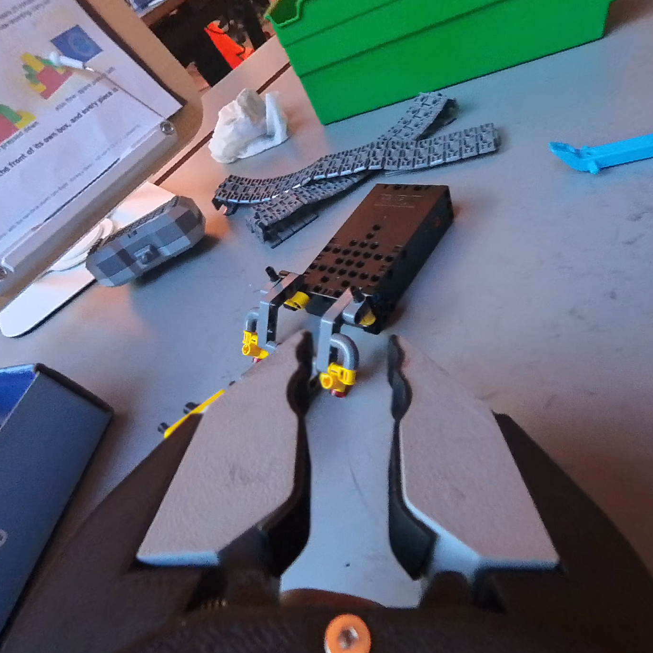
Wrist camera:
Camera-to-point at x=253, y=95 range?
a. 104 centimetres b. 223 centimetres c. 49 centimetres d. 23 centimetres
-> c
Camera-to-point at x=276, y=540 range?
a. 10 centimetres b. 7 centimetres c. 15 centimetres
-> b
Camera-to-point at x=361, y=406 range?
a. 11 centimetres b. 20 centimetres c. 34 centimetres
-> b
